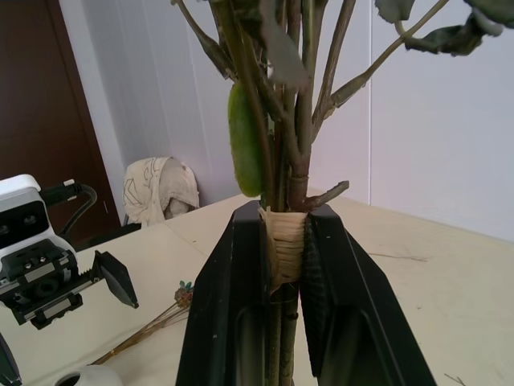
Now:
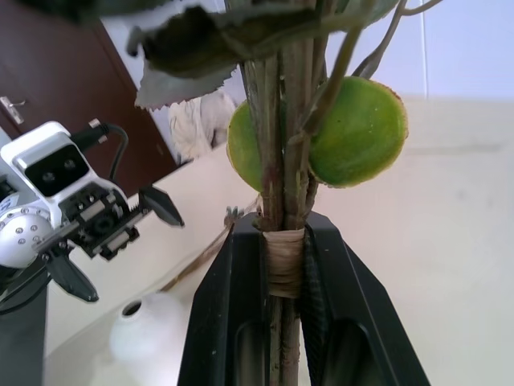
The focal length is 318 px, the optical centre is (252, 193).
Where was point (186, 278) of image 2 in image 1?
[124, 352]
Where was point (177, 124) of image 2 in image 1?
[133, 185]
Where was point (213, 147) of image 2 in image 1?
[165, 215]
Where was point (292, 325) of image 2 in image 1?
on the gripper
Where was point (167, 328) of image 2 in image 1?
out of view
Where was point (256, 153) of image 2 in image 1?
moved
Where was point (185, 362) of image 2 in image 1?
on the gripper
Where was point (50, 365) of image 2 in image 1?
out of view
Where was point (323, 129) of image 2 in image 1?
moved
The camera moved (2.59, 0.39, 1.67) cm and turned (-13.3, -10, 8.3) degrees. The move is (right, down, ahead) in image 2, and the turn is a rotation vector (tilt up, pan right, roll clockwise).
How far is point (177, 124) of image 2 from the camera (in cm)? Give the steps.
In image 1: (133, 185)
Lens distortion: small
With the camera's turn undone = (133, 185) rotated by (13.3, 10, -8.3) degrees = (186, 125)
Disparity in x = 186 − 177 = 9 px, too small to triangulate
Estimated depth ≈ 116.1 cm
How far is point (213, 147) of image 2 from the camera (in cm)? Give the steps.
In image 1: (165, 215)
Lens distortion: small
With the camera's turn undone = (165, 215) rotated by (13.3, 10, -8.3) degrees = (221, 149)
Disparity in x = 221 − 213 = 8 px, too small to triangulate
Estimated depth ≈ 105.9 cm
